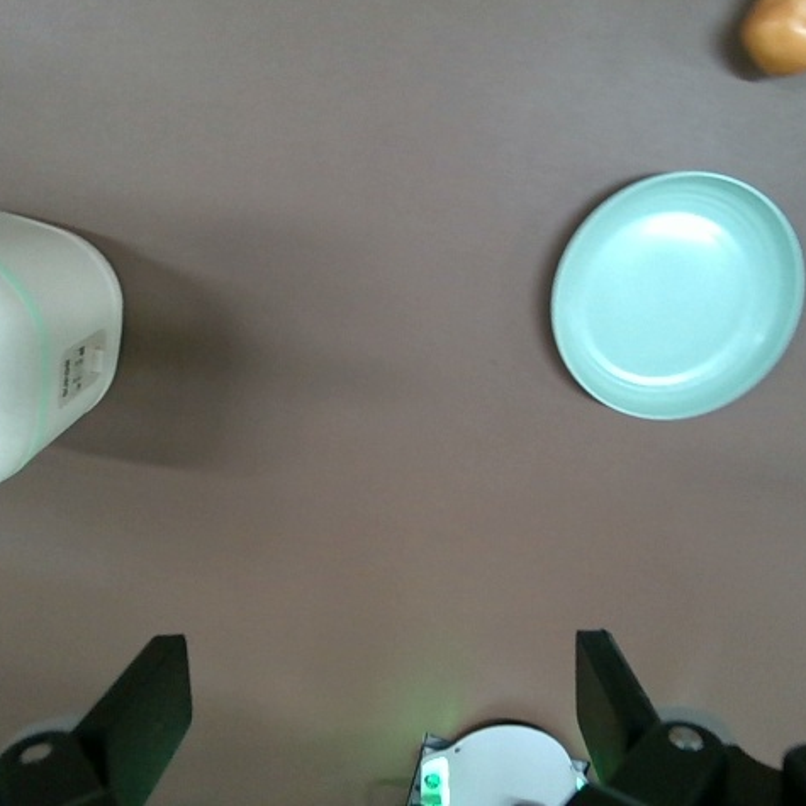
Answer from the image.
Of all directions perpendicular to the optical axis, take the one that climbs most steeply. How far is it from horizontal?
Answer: 20 degrees
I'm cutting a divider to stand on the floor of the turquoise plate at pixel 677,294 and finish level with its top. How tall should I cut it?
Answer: 1.5 cm
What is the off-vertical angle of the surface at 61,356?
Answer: 2 degrees
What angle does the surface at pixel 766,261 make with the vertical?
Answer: 71 degrees
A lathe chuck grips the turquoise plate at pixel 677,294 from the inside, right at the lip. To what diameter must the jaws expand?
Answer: 18.8 cm
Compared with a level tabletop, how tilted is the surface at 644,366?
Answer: 2 degrees
